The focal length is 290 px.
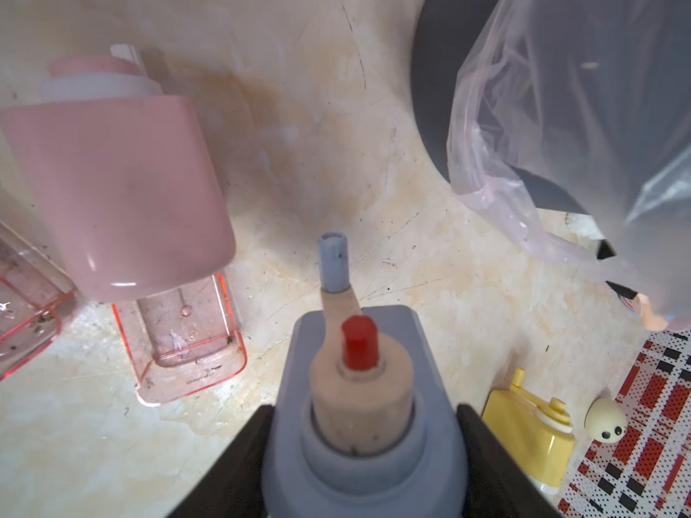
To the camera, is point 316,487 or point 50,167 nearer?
point 316,487

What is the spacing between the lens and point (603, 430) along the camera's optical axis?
0.46 meters

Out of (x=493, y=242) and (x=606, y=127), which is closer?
(x=606, y=127)

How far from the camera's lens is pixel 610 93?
0.07 meters

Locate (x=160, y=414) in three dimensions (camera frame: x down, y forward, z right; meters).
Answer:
(0.094, 0.198, -0.119)

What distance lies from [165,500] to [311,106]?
0.27 meters

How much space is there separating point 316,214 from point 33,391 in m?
0.18

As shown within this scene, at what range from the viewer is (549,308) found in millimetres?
370

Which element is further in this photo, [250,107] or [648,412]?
[648,412]

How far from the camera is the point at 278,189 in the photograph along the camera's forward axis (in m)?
0.20

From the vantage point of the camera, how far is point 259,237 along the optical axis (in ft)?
0.66

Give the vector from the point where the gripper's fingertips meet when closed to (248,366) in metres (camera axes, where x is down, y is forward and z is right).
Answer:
(0.023, 0.120, -0.075)

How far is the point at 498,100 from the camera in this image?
0.370 feet

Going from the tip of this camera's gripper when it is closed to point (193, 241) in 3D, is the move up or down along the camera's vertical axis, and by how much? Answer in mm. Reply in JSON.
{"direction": "up", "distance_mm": 56}

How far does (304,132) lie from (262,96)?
31 mm

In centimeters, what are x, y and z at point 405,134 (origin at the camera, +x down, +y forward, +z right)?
(-9.4, 23.1, 4.9)

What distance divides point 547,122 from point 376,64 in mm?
156

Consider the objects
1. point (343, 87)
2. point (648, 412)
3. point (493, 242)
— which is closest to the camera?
point (343, 87)

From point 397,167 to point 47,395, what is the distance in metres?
0.26

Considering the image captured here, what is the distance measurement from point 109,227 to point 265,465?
0.286 ft

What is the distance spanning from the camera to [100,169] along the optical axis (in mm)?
99

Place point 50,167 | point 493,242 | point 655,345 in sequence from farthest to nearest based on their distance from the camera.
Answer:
point 655,345 > point 493,242 > point 50,167

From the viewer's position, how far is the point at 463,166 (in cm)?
14.6

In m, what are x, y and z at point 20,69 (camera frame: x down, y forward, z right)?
(-0.081, 0.142, -0.148)

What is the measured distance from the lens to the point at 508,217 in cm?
16.2

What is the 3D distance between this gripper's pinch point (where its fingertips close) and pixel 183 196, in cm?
9.7

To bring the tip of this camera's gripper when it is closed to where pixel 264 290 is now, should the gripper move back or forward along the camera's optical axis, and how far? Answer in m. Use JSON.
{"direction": "forward", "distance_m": 0.114}
